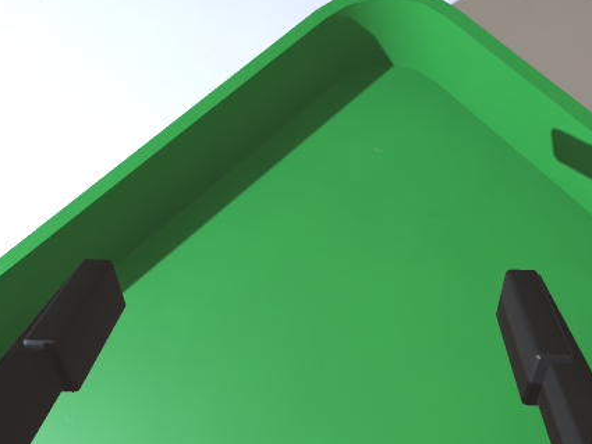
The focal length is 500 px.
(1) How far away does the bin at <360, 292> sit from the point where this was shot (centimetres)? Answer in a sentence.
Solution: The depth of the bin at <360, 292> is 21.1 centimetres.
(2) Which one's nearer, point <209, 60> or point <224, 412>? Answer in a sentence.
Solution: Checking point <209, 60> against point <224, 412>, the one with less depth is point <224, 412>.
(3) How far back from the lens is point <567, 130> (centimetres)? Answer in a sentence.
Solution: From where the picture was taken, point <567, 130> is about 17.5 centimetres away.
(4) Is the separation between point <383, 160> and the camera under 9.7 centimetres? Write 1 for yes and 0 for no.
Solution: 0
